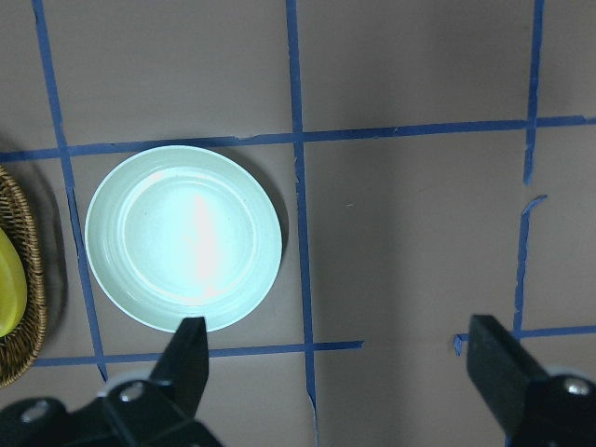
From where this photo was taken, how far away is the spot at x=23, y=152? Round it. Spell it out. seventeen inches
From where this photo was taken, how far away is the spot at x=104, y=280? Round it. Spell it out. eighteen inches
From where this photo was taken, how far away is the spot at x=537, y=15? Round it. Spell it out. seventeen inches
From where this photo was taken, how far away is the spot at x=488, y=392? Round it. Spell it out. five inches
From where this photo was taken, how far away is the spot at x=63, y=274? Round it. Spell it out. eighteen inches
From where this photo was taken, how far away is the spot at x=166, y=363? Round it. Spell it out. four inches
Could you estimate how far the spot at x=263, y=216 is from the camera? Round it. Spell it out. eighteen inches
